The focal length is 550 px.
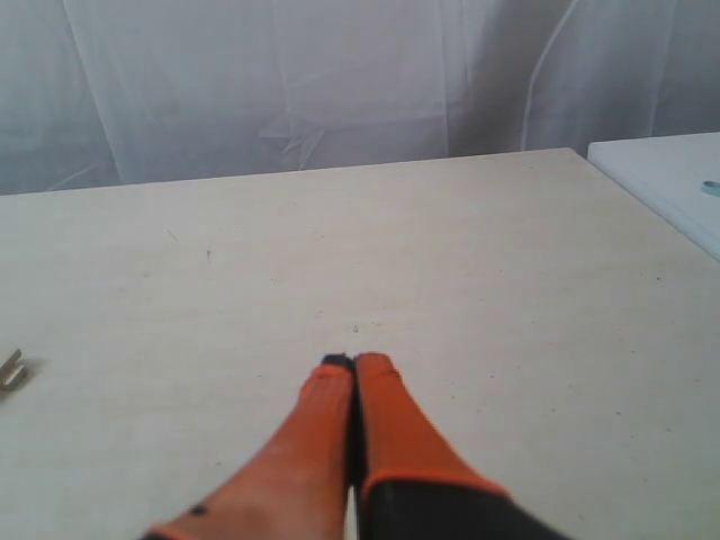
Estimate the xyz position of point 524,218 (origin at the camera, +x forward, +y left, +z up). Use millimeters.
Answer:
(560, -167, 28)

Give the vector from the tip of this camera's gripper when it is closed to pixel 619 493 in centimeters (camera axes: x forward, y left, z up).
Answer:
(17.9, -14.0, -10.0)

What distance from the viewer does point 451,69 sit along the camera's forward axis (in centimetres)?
74.3

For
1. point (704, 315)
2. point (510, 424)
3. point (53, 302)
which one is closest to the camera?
point (510, 424)

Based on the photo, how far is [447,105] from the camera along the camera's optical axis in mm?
769

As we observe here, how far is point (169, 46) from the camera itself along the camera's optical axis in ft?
2.30

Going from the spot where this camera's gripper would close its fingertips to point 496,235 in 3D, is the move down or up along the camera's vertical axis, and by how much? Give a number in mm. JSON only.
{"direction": "up", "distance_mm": 42}

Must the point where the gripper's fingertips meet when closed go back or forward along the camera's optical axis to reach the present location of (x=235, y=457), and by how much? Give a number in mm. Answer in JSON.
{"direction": "forward", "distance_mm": 209}

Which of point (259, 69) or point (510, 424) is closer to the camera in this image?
point (510, 424)

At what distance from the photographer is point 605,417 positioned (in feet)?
1.12

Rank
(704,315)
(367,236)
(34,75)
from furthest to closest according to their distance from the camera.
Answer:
(34,75) → (367,236) → (704,315)

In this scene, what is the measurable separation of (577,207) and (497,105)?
25.5 cm

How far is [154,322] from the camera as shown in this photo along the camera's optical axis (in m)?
0.44

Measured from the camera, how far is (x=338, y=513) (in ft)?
0.21

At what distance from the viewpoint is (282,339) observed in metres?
0.42

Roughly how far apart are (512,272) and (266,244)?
0.761ft

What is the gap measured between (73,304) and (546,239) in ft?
1.39

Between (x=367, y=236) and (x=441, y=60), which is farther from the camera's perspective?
(x=441, y=60)

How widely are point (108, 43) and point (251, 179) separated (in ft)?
0.82

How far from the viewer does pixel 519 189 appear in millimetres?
618

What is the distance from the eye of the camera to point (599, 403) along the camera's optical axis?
35.3 centimetres

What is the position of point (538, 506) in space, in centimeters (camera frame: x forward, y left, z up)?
(29.4, -9.4, -13.7)

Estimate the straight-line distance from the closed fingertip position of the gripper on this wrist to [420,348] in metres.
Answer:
0.29

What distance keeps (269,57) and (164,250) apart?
0.31 m

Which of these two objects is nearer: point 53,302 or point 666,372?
point 666,372

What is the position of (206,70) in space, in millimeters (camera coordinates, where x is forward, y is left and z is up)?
(721, 197, 228)

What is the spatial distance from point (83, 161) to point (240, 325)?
482 mm
